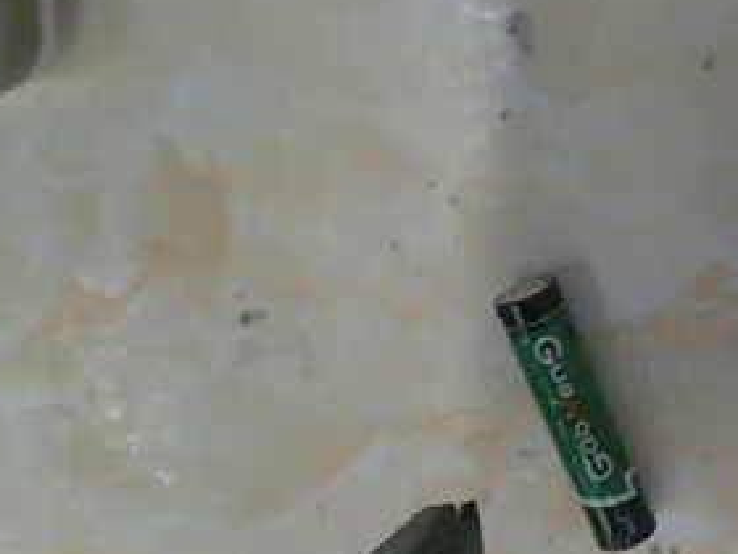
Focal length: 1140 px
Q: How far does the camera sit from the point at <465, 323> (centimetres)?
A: about 17.3 centimetres
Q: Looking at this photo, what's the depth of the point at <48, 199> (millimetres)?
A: about 185 millimetres
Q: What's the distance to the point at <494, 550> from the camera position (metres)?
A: about 0.185 metres
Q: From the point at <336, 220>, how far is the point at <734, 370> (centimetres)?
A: about 6.3 centimetres
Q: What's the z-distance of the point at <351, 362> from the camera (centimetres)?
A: about 18.1 centimetres
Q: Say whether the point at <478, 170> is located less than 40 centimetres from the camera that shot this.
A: yes
